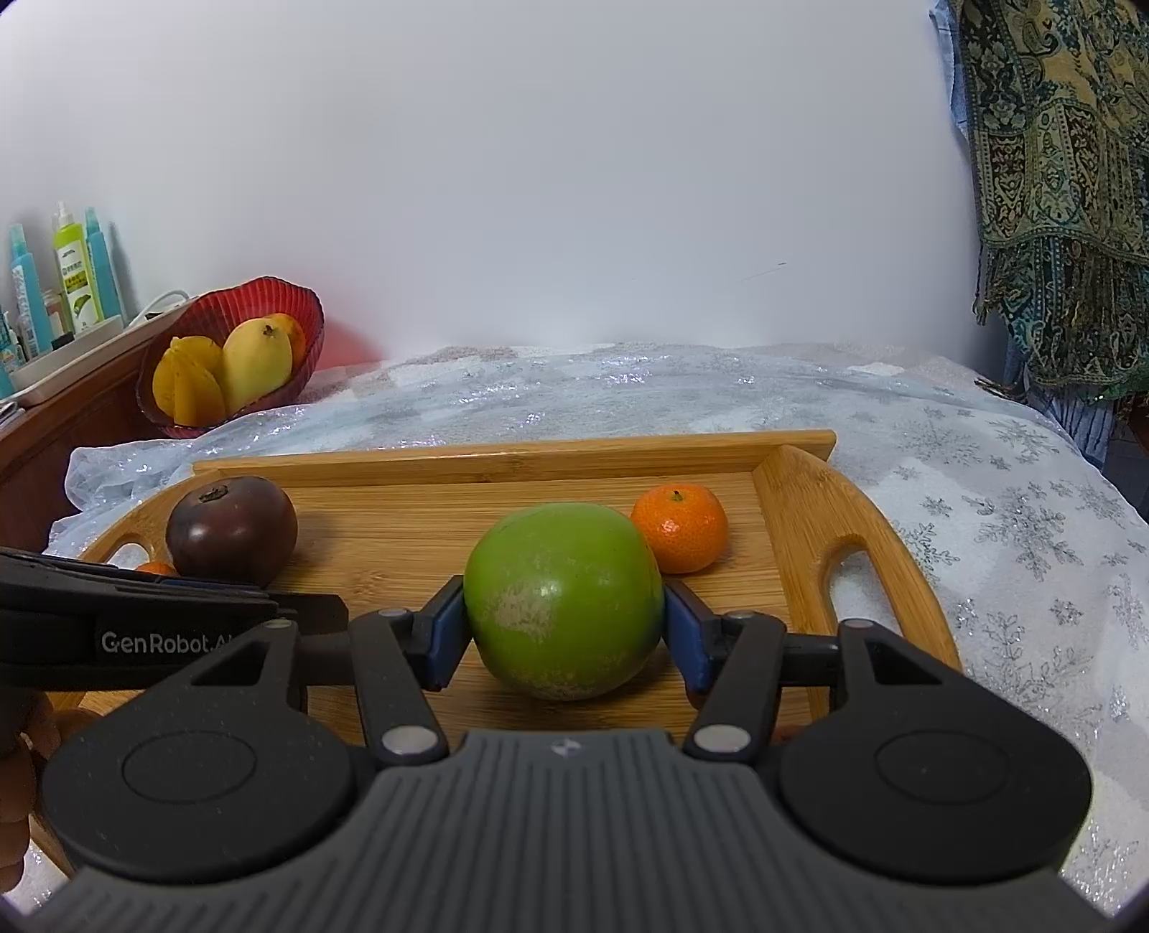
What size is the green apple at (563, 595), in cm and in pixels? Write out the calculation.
Physical span: about 4.9 cm
Edge pixels: (535, 507), (595, 696)
Span in the image = sqrt((595 - 535)^2 + (696 - 507)^2) = 198 px
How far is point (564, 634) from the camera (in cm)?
11.1
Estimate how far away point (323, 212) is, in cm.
51.7
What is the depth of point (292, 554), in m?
0.233
